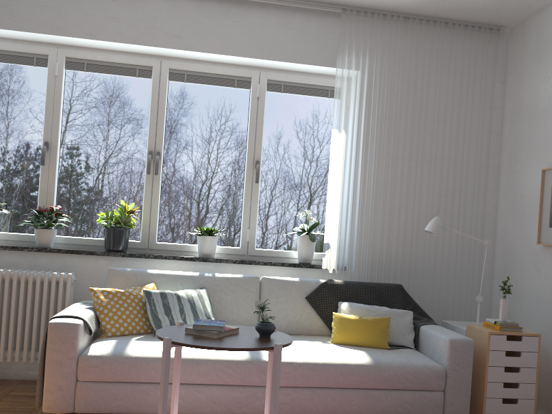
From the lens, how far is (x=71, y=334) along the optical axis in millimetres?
3268

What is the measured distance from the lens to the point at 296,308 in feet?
13.7

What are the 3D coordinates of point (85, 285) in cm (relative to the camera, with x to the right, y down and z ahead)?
(-136, 56, 438)

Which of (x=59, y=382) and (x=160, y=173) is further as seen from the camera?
(x=160, y=173)

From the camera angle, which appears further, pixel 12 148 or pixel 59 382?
pixel 12 148

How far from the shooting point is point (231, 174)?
480 centimetres

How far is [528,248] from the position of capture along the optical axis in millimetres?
4310

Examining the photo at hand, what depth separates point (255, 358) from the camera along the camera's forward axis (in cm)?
342

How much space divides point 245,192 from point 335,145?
791mm

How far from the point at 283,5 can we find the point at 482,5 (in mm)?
1452

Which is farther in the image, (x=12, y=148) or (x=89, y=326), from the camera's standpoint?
(x=12, y=148)

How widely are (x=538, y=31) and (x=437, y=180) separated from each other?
130cm

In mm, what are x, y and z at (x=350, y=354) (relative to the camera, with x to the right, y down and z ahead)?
(444, 885, 3587)

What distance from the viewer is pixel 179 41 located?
179 inches

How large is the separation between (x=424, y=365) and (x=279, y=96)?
2413 mm

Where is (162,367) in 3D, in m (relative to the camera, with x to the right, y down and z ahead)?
(-0.47, 0.66, 2.49)

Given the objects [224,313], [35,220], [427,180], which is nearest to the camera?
[224,313]

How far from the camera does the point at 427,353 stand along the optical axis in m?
3.84

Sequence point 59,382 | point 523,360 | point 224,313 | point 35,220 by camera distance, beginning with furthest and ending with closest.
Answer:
1. point 35,220
2. point 224,313
3. point 523,360
4. point 59,382

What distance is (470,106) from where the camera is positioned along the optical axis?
4721mm

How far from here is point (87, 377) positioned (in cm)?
327

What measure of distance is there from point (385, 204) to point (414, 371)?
1.50 m

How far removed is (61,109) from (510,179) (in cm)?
345
